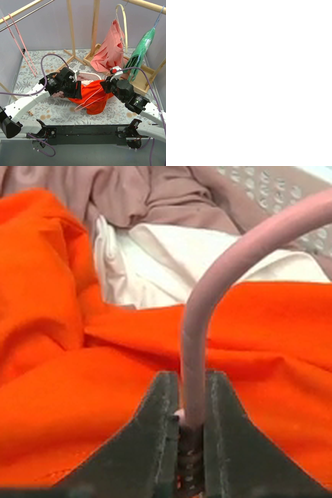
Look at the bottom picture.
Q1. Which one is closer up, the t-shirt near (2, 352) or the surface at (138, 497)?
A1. The surface at (138, 497)

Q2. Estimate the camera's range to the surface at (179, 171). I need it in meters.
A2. 0.409 m

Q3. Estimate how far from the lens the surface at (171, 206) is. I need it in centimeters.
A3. 39.7 cm

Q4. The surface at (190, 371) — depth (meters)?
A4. 0.106 m

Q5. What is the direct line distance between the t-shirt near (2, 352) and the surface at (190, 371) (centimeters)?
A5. 18.3 cm

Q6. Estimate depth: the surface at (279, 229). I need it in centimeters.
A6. 8.4 cm

